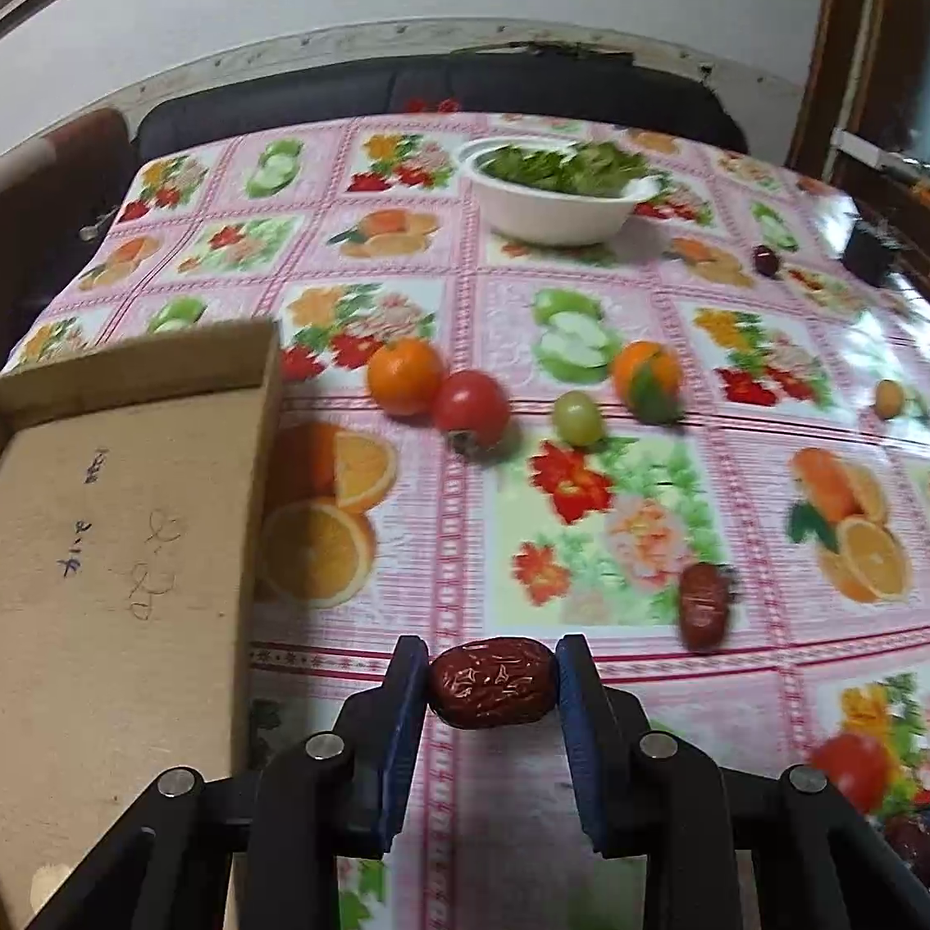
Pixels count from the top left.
Comparing closeness to the camera, which of these claims is a mistake: the red tomato at (471, 409) is nearer or the wrinkled red date at (499, 679) is nearer? Answer: The red tomato is nearer.
If the camera panned left, would the shallow brown cardboard tray at (134, 686)'s distance from the centre of the view grow? Answer: No.
